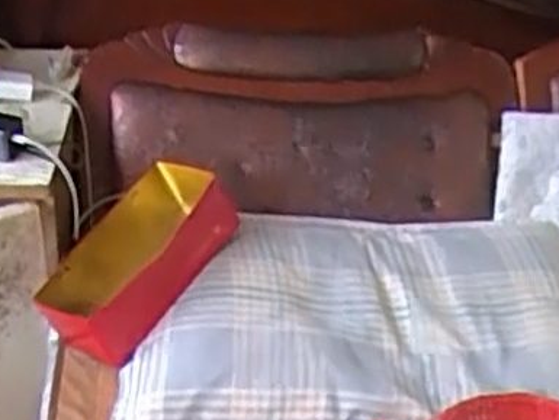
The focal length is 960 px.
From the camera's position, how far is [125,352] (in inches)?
48.57

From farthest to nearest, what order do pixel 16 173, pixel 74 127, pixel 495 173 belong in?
1. pixel 495 173
2. pixel 74 127
3. pixel 16 173

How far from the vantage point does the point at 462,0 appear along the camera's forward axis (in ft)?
5.69

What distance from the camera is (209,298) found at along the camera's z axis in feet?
4.17

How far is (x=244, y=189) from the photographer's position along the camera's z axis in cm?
150.8

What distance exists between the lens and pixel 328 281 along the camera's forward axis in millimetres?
1347

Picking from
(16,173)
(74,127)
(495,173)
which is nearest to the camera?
(16,173)

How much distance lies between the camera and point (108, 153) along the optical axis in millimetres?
1517

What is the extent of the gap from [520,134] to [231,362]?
2.034ft

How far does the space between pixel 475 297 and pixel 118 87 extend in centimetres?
63.5

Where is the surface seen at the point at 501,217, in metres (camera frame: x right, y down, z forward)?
(0.353, 0.012, 1.550)

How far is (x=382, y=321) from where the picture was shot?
4.262 ft

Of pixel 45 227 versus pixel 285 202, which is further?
pixel 285 202

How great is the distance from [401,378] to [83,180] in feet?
1.75

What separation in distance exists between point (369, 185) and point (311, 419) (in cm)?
41.9

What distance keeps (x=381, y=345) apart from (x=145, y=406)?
326mm

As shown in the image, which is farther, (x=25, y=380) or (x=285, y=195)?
(x=285, y=195)

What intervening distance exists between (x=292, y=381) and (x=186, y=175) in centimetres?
34.6

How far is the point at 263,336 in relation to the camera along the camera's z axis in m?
1.24

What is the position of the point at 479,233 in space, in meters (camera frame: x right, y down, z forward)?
(0.300, 0.035, 1.456)

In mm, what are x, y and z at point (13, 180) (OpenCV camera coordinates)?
(-357, -39, 1264)

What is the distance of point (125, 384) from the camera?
3.937ft
